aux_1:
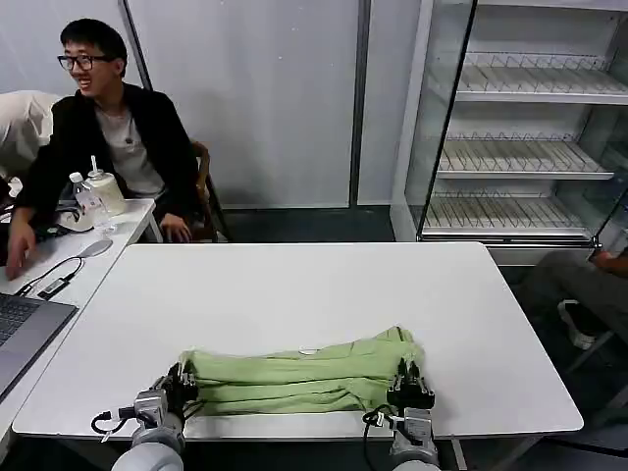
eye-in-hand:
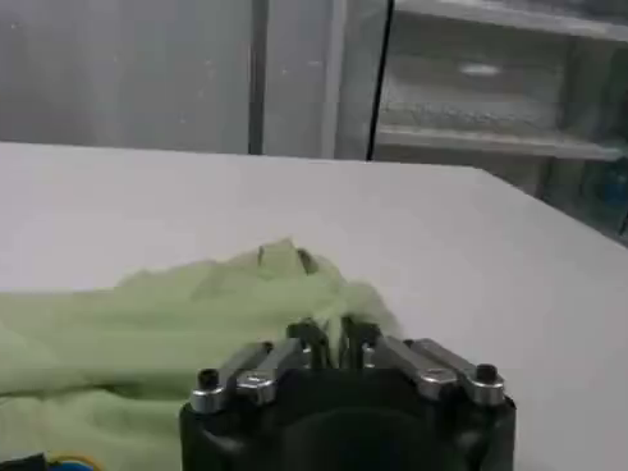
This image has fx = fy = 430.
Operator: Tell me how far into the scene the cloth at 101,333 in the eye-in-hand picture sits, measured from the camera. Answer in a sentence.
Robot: The range from the camera to the cloth at 101,333 in the eye-in-hand picture is 226 millimeters.
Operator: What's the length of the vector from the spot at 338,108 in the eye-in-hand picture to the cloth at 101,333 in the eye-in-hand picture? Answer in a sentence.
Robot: Between the spot at 338,108 in the eye-in-hand picture and the cloth at 101,333 in the eye-in-hand picture, the distance is 1486 millimeters.
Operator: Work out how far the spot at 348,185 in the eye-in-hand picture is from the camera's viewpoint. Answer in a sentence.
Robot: From where the picture was taken, the spot at 348,185 in the eye-in-hand picture is about 536 millimeters away.
